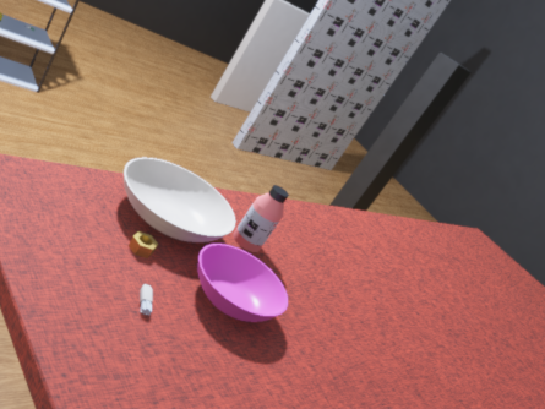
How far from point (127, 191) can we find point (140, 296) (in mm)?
181

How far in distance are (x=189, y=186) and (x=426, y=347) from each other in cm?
49.7

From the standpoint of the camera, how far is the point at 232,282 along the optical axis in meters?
0.85

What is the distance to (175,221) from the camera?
0.91 m

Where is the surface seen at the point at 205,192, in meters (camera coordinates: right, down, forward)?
(-0.112, -0.019, 0.970)

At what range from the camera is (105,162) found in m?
2.33

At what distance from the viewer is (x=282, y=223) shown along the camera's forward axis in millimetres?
1132

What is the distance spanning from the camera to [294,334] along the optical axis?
0.84m

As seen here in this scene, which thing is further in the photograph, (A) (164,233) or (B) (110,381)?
(A) (164,233)

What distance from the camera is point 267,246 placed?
1.02 meters

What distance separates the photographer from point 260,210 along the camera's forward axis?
94.1 cm

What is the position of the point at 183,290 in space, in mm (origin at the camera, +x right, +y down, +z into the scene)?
(-119, 114, 776)

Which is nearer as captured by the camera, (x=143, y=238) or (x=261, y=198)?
(x=143, y=238)

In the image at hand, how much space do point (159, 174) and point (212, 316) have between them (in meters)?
0.29

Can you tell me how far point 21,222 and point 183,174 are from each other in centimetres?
31.6

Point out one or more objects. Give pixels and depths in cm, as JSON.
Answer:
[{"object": "nut", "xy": [142, 245], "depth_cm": 77.8}, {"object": "bowl", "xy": [176, 201], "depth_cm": 95.3}, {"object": "bottle", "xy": [261, 219], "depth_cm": 94.3}]

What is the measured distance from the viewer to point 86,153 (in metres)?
2.30

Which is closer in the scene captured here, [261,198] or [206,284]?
[206,284]
